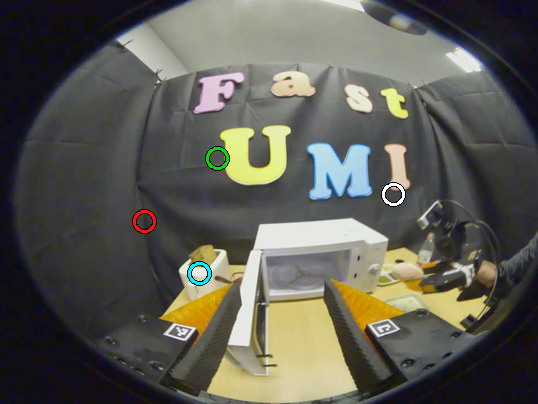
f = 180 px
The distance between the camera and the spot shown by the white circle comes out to 87.4cm.
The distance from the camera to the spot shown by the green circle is 83.1cm.
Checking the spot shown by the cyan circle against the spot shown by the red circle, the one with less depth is the spot shown by the cyan circle.
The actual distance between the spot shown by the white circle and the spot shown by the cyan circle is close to 108.4cm.
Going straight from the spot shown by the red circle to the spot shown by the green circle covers 56.4cm.
